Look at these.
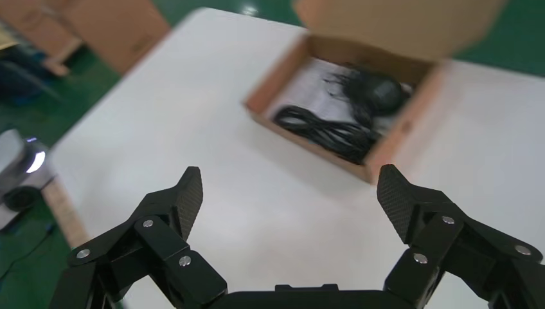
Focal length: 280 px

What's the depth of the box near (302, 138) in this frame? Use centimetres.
around 40.2 cm
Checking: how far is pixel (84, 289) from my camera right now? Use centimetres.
around 7.3 cm
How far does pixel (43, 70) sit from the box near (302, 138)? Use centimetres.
around 332.2 cm
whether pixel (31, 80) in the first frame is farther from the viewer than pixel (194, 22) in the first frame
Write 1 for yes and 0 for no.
1
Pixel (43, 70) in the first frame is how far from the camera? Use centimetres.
around 268.7 cm
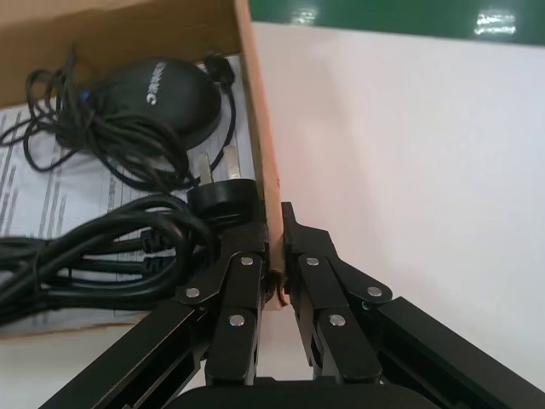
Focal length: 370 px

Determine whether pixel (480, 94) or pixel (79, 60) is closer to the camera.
pixel (480, 94)
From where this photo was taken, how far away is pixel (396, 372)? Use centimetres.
around 9.5 cm
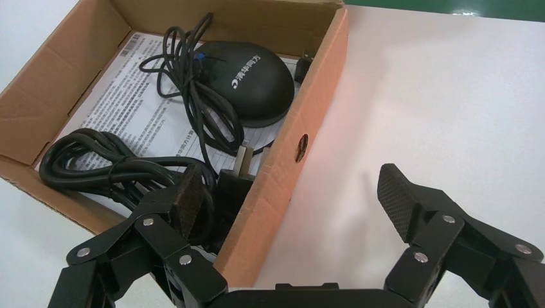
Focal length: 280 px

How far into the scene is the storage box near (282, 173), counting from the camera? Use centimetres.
around 15.6 cm
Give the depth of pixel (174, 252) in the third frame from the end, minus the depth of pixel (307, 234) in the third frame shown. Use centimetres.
-9.1 cm
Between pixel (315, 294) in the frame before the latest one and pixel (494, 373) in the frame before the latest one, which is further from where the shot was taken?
pixel (315, 294) in the frame before the latest one
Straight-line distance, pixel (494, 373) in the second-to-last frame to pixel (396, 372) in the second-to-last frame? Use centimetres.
around 2.4 cm
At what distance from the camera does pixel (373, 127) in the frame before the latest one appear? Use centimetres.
around 22.6 cm
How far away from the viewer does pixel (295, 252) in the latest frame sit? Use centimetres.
around 17.3 cm
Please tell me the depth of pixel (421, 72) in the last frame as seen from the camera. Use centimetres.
around 19.1 cm
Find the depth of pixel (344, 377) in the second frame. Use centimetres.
around 7.3 cm
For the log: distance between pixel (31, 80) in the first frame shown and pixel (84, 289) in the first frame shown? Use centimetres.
around 345.9 cm
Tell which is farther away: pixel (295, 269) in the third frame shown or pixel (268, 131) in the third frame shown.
pixel (268, 131) in the third frame shown
